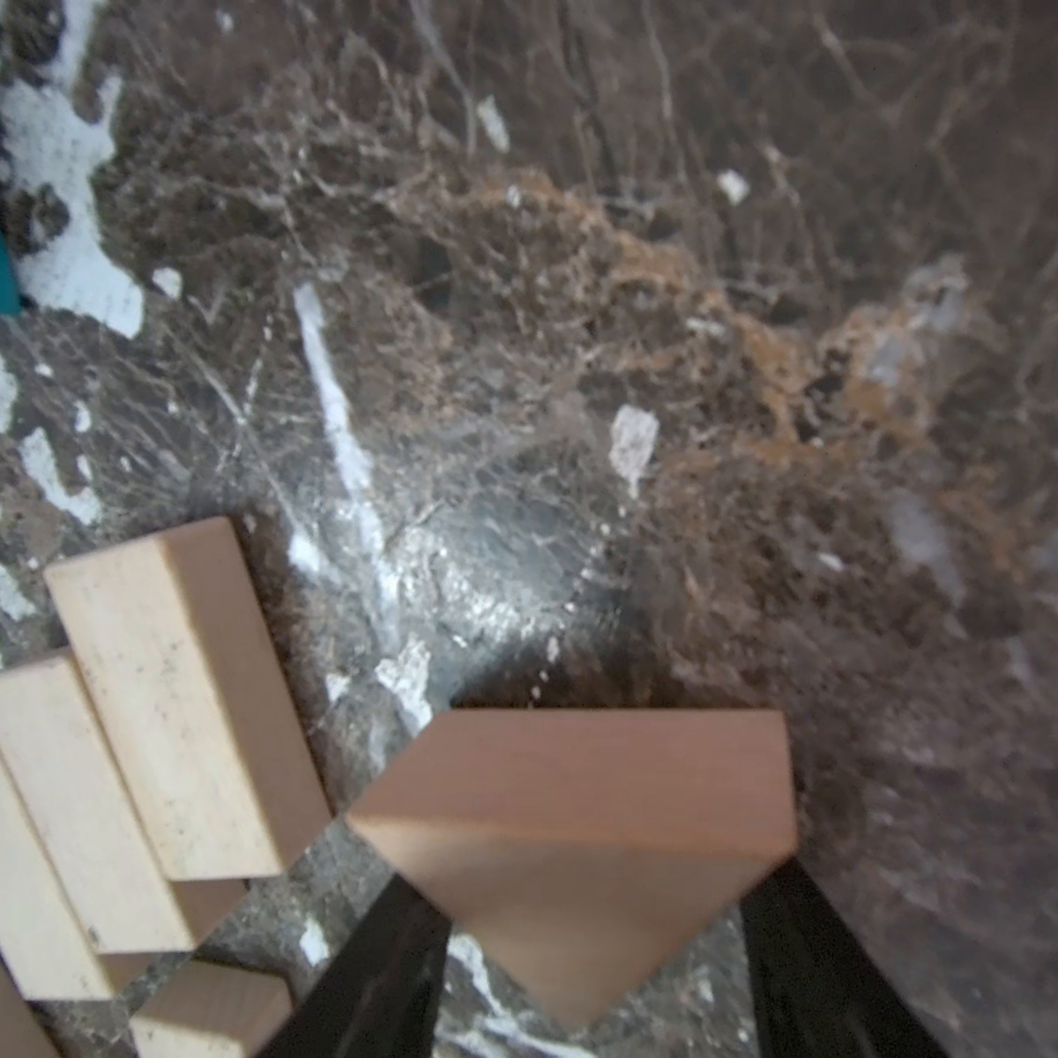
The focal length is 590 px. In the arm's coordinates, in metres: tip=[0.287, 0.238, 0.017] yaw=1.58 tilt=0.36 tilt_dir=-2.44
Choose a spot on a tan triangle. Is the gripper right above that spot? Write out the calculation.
Tan triangle: at (578, 816)
Going straight down, the gripper lands at: (597, 869)
Gap right in the picture ≈ 0.002 m
Gap up in the picture ≈ 0.022 m
Picture right, in the arm's axes = (cos(yaw), sin(yaw)) = (cos(1.58), sin(1.58)) = (-0.009, 1.000)
Picture up, in the arm's axes = (-sin(yaw), cos(yaw)) = (-1.000, -0.009)
Move = gap right × picture right + gap up × picture up = 0.002 × (-0.009, 1.000) + 0.022 × (-1.000, -0.009) = (-0.022, 0.002) m
Target = tip + move = (0.287, 0.238) + (-0.022, 0.002) = (0.265, 0.240) m
Length of the move = √((-0.022)² + 0.002²) = 0.022 m
Lined up (within 0.02 m)? 0.022 ≥ 0.02, so no
